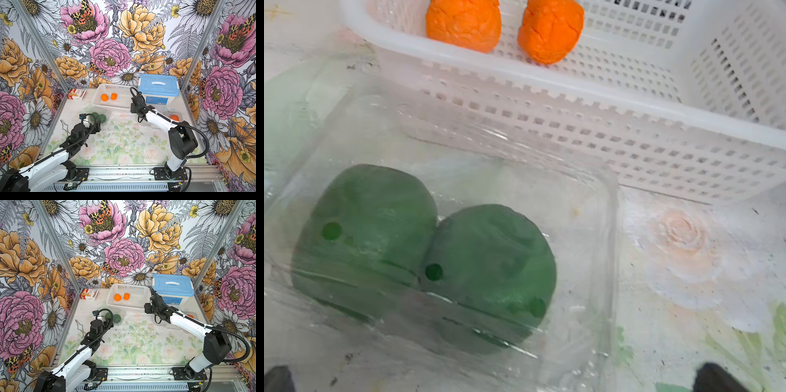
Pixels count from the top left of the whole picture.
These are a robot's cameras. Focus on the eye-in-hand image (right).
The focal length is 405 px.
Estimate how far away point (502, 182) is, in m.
0.294
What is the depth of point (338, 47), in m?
0.350
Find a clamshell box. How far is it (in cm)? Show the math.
Position in the image: (578, 250)
Endpoints: (276, 178), (613, 302)
Span in pixels = √((613 − 276)² + (302 − 178)²) = 359 px
Real span ≈ 22.5 cm
Distance from the camera = focal length × real span ÷ span in pixels = 405 × 22.5 ÷ 359 = 25.4 cm
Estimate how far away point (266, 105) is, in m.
0.292
